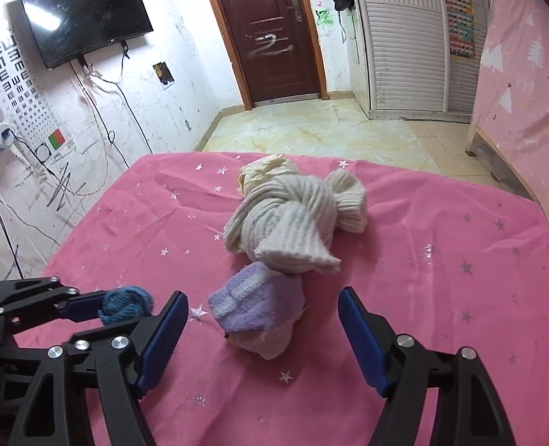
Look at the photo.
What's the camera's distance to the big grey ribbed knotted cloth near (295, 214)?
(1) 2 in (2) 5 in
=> (2)
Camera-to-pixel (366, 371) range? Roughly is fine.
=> 3 in
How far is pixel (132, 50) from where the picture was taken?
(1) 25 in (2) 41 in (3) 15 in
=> (2)
